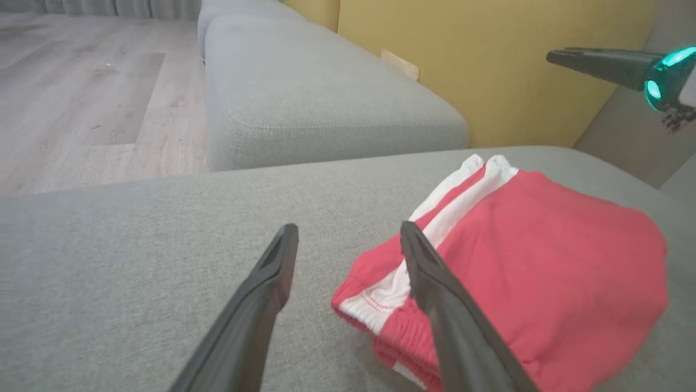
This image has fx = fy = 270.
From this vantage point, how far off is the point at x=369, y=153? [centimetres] Around 50.8 cm
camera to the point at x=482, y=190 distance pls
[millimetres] Around 248 mm
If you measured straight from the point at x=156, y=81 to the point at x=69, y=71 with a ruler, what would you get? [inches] Around 18.3 in
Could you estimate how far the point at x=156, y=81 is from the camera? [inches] Around 51.9 in
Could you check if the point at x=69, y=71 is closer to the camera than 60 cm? No
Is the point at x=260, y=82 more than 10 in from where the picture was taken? Yes
